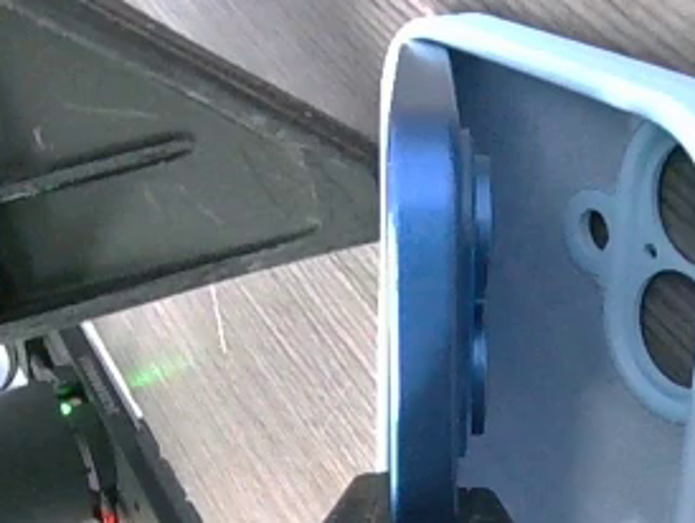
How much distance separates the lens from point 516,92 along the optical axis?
14.5 cm

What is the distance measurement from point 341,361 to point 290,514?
0.070 meters

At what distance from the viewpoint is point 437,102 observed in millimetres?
105

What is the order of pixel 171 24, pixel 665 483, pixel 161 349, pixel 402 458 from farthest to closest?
pixel 161 349, pixel 171 24, pixel 665 483, pixel 402 458

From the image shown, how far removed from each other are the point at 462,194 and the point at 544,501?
8.0 centimetres

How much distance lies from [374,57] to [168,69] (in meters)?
0.037

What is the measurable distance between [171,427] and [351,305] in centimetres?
16.1

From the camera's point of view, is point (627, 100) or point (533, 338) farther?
point (533, 338)

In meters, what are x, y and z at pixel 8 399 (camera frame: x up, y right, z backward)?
(-0.055, -0.131, -0.395)

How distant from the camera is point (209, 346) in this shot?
298 millimetres

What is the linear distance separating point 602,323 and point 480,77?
1.62 inches

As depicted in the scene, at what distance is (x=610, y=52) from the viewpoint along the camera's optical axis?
0.132 meters

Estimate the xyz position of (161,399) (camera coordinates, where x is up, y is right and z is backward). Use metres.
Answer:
(-0.049, -0.065, -0.354)

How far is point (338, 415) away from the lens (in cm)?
23.2

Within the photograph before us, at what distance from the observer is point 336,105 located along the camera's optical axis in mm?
200

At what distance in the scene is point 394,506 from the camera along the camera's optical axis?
0.107m

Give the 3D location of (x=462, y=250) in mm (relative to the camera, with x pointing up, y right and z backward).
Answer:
(1, 12, -101)

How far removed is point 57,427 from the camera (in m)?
0.391

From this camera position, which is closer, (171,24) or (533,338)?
(533,338)

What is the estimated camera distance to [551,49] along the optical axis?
13.2 cm

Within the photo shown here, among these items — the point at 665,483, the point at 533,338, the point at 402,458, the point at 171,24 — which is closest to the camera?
the point at 402,458

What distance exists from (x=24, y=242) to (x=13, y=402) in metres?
0.234

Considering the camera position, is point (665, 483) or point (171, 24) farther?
point (171, 24)
